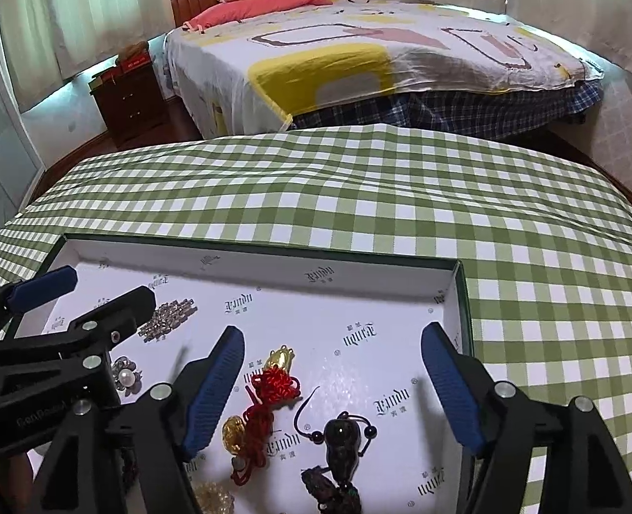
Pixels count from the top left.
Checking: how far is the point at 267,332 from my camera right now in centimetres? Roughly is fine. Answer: 17 cm
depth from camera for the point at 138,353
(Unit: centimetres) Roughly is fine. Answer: 17 cm
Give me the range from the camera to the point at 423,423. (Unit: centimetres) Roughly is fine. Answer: 13 cm
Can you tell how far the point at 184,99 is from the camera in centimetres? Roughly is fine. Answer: 126 cm
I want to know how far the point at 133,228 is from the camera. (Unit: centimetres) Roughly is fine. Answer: 26 cm
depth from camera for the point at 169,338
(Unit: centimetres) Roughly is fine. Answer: 17 cm
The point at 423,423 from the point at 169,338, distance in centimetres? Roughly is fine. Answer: 16 cm
